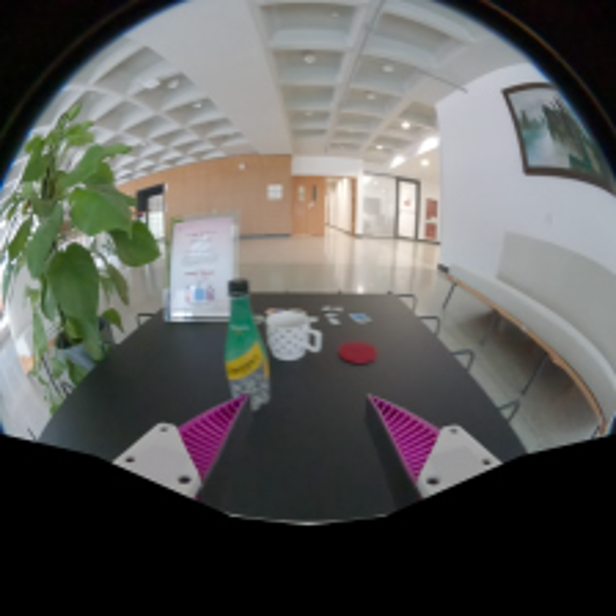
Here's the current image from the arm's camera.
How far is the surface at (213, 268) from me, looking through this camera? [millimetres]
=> 669
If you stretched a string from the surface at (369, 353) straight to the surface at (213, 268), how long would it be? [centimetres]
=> 49.6
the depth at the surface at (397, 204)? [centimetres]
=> 669.4
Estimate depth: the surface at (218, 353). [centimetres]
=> 52.1
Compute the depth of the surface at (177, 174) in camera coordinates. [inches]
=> 251.4
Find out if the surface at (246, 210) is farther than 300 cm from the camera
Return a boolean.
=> true
